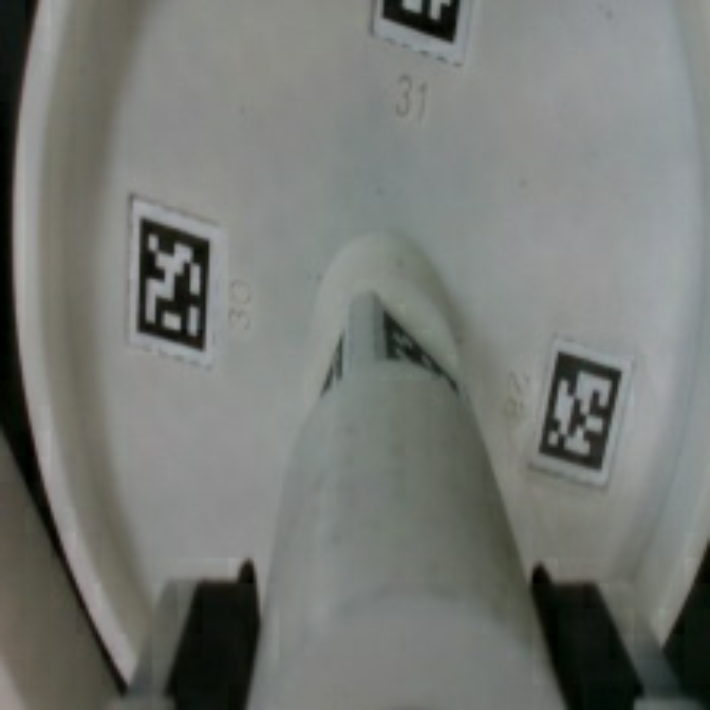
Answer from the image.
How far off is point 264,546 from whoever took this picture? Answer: Around 16.8 cm
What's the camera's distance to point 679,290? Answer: Around 14.8 cm
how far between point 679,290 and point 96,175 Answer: Around 17.0 cm
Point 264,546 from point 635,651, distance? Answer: Around 11.9 cm
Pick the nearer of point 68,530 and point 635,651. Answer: Point 635,651
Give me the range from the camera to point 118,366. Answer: Around 15.6 cm
